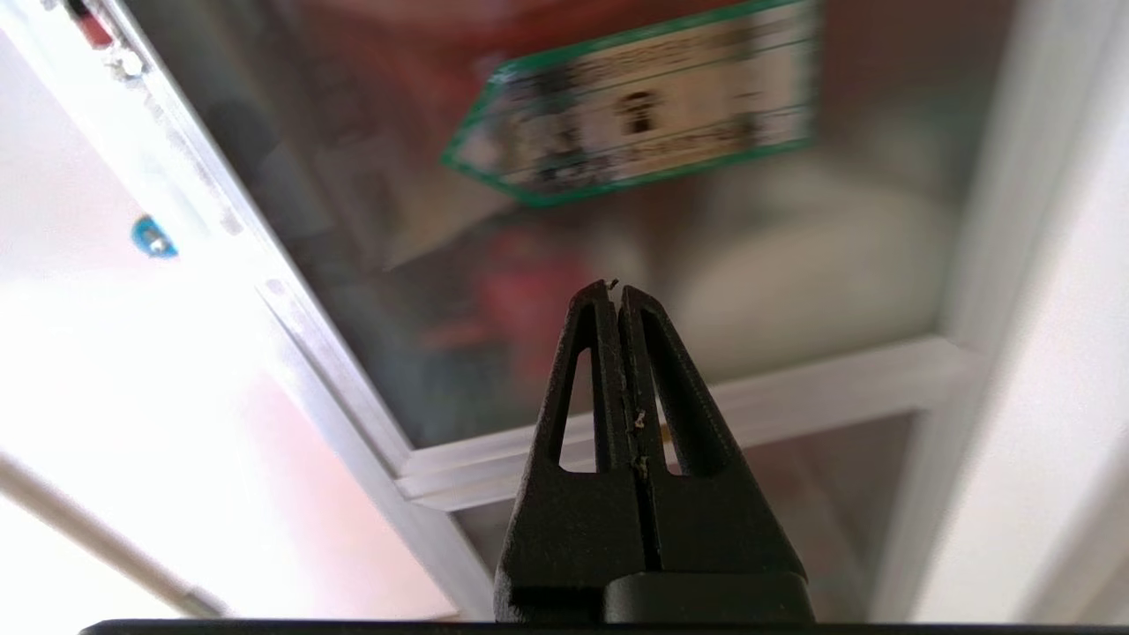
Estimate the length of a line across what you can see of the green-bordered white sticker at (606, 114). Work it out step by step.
Actual size: about 26.8 cm
Endpoints: (445, 153), (814, 64)
Size in the image = sqrt((814 - 445)^2 + (153 - 64)^2) = 380 px
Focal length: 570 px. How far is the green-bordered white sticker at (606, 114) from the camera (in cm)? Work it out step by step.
Distance from the camera = focal length * actual size / size in the image = 570 * 26.8 / 380 = 40.2 cm
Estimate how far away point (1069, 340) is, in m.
0.487
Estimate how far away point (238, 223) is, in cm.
42.7
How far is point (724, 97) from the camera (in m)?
0.405
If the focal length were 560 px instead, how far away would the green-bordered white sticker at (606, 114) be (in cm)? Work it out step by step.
Distance from the camera = focal length * actual size / size in the image = 560 * 26.8 / 380 = 39.5 cm
